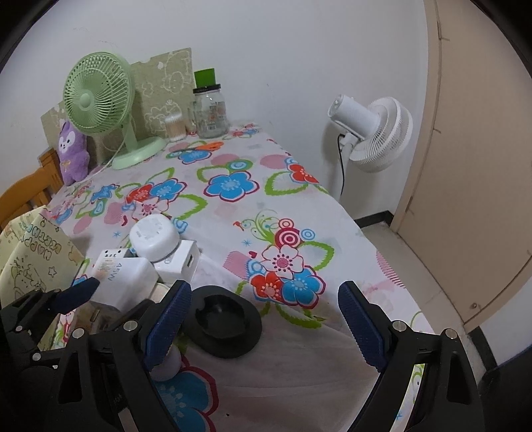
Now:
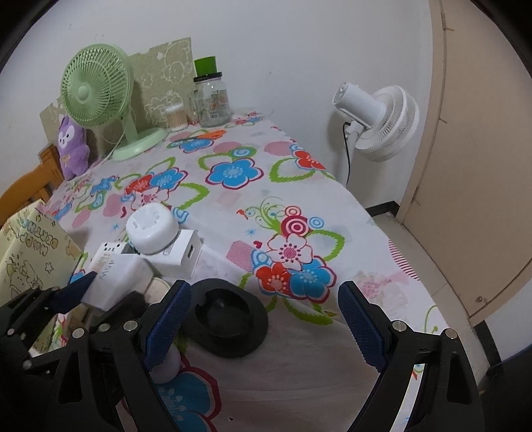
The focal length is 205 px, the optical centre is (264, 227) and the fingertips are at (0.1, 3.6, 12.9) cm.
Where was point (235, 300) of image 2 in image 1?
[232, 305]
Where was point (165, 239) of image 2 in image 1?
[166, 249]
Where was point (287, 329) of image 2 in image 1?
[279, 332]
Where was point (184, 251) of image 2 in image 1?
[184, 260]
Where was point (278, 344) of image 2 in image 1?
[272, 345]
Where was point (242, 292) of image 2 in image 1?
[238, 298]
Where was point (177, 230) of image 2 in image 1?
[177, 240]
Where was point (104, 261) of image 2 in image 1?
[107, 266]
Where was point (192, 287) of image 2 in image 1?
[192, 292]
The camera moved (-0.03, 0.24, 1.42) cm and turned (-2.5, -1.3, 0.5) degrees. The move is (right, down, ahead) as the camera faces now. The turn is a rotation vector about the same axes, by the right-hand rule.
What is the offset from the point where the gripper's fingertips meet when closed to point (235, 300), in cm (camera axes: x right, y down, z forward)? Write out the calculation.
In image 1: (232, 305)
Lens distortion: small
Corrected for the turn = (232, 305) rotated by (2.5, 1.3, -0.5) degrees = (238, 295)
Disparity in y = 295 − 300 = -5 px, too small to triangulate
Depth by eye ≈ 14.0 cm
Right of the camera ≈ -2.1 cm
Down from the camera ≈ 5.2 cm
From the fingertips = (right, down, depth) − fingertips = (-2.1, 5.2, 14.0) − (0.1, 3.6, 12.9) = (-2.2, 1.6, 1.1) cm
Between the fingers? maybe
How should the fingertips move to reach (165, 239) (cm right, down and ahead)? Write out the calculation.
In image 1: (166, 249)
Lens distortion: small
Corrected for the turn = (166, 249) rotated by (2.5, 1.3, -0.5) degrees = (172, 241)
Disparity in x = 172 − 165 = 7 px, too small to triangulate
Depth by eye ≈ 15.0 cm
Right of the camera ≈ -7.9 cm
Down from the camera ≈ 1.0 cm
From the fingertips = (right, down, depth) − fingertips = (-7.9, 1.0, 15.0) − (0.1, 3.6, 12.9) = (-8.0, -2.6, 2.1) cm
Between the fingers? no
